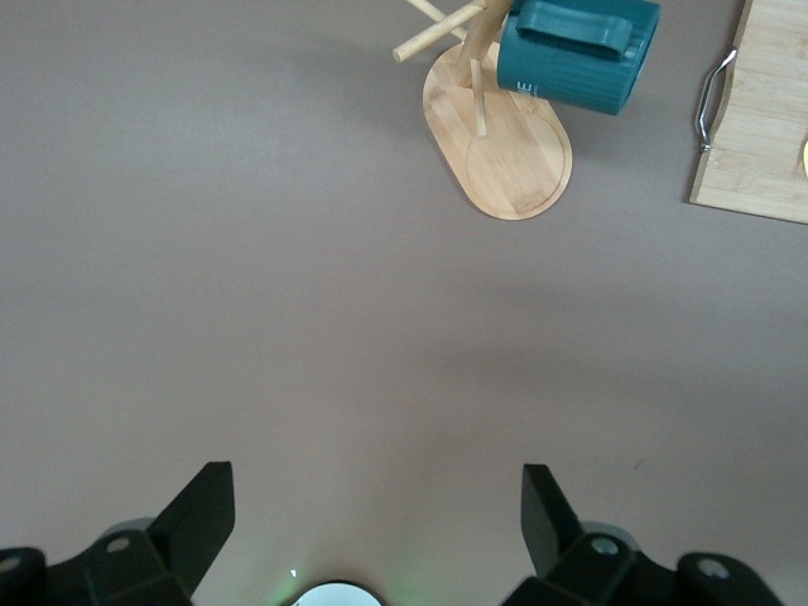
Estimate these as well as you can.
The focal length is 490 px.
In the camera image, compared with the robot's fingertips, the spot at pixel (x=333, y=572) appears lower.
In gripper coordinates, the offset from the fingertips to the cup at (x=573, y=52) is 12.4 centimeters right, 22.3 centimeters up and 19.1 centimeters forward.
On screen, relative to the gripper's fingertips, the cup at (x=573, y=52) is higher.
